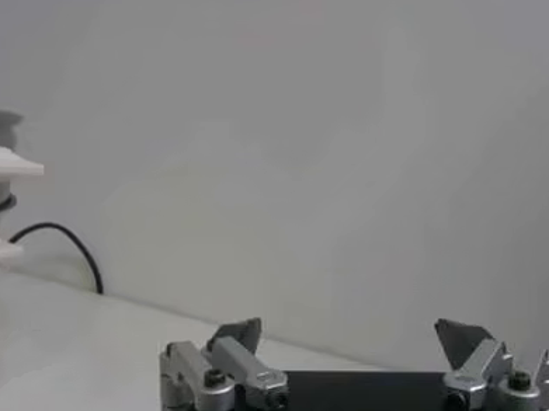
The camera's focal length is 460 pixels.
Using depth, how far is pixel (131,320) from pixel (292,69) in meters? Round it. -> It comes to 0.37 meters.
Using depth, how far is pixel (76,345) from pixel (433,136) in meters? Round it. -> It comes to 0.45 meters.
Using depth, how far is pixel (10,281) from pixel (186,173) in meters? Round it. -> It comes to 0.28 meters.
What's the camera depth reading for pixel (93,359) in meters? Round it. -> I'd say 0.47 meters.
the depth at pixel (76,345) in meters? Round it. -> Roughly 0.50 meters.
what depth is pixel (10,281) at
(in meters) Round it. -> It's roughly 0.65 meters from the lens.
What's the distance from my viewpoint to pixel (186,173) in meters? Round it. -> About 0.62 meters from the camera.
Let me know the depth of pixel (433,136). (in meters) Round it. -> Pixel (433,136) sits about 0.53 meters away.
